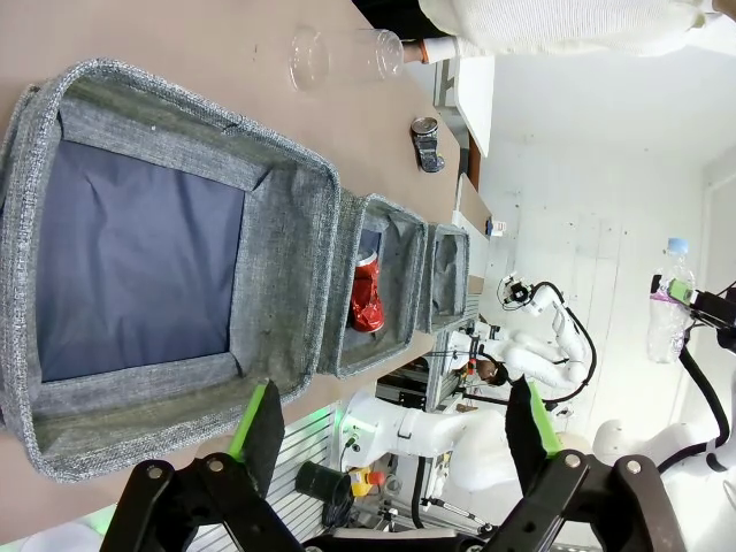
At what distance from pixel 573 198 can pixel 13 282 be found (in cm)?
391.9

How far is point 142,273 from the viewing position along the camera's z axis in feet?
0.955

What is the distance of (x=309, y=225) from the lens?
0.395 meters

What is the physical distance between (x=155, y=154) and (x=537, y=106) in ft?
11.832

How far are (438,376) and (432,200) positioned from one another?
1.311 meters

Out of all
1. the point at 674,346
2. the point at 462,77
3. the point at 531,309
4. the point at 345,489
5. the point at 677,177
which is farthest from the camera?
the point at 677,177

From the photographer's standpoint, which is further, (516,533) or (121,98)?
(121,98)

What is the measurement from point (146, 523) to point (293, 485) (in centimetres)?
87.4

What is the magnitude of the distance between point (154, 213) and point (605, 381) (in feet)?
12.467

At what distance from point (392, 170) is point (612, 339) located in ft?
10.872

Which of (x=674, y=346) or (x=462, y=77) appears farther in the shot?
(x=462, y=77)

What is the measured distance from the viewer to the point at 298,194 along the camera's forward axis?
397mm

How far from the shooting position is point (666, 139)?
9.200 feet

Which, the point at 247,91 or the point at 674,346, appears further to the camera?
the point at 674,346

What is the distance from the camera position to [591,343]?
6.374 ft

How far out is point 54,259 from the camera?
8.55 inches

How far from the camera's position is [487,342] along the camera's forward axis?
87.17 inches

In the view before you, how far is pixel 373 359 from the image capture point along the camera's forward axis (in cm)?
58.2

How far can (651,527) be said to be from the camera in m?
0.066

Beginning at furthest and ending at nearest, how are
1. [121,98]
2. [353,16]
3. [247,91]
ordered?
[353,16] > [247,91] > [121,98]

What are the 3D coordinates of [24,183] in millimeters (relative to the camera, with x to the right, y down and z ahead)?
(-151, -43, 132)

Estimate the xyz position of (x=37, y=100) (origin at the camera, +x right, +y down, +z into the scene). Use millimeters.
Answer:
(-173, -94, 149)

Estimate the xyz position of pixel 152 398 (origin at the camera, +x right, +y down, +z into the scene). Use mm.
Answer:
(-185, 98, 308)
